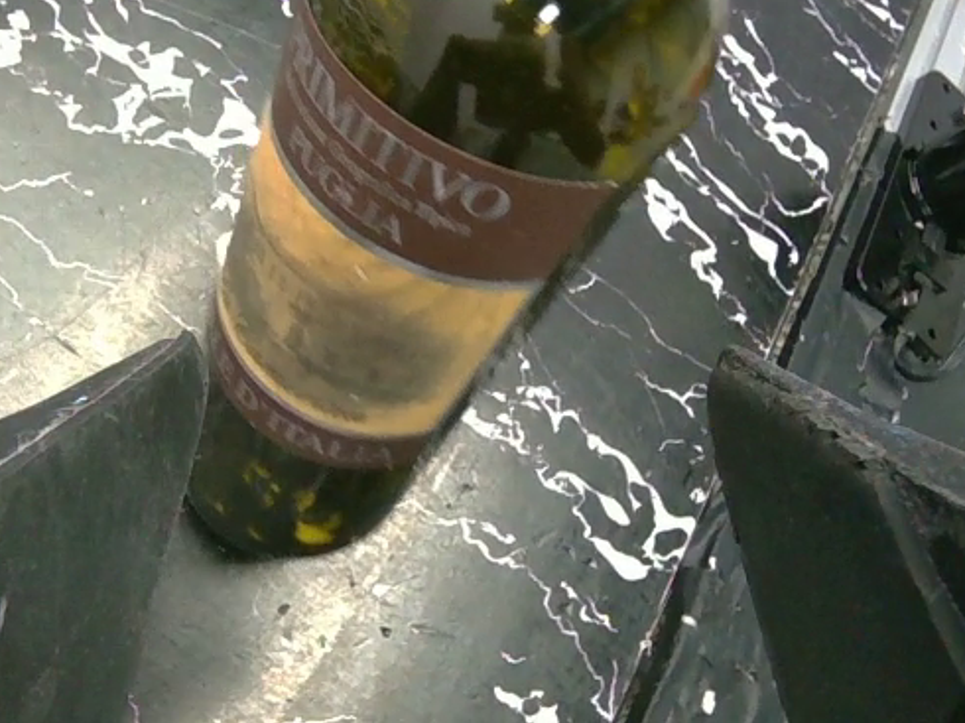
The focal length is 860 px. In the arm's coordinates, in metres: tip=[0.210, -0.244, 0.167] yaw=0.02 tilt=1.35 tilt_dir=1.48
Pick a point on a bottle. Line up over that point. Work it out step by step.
Bottle: at (511, 12)
Where the gripper would land: (332, 444)
Gap right in the picture ≈ -0.008 m (as if seen from straight overhead; perspective puts the point's pixel right of the landing spot)
Gap up in the picture ≈ 0.044 m
Picture right, in the arm's axes = (cos(yaw), sin(yaw)) = (cos(0.02), sin(0.02)) = (1.000, 0.020)
Picture up, in the arm's axes = (-sin(yaw), cos(yaw)) = (-0.020, 1.000)
Move = gap right · picture right + gap up · picture up = -0.008 · (1.000, 0.020) + 0.044 · (-0.020, 1.000) = (-0.009, 0.044) m
Goal = tip + move = (0.210, -0.244) + (-0.009, 0.044) = (0.201, -0.200) m
Length of the move = √((-0.009)² + 0.044²) = 0.045 m
Lined up before the move (within 0.02 m)? 0.045 ≥ 0.02, so no
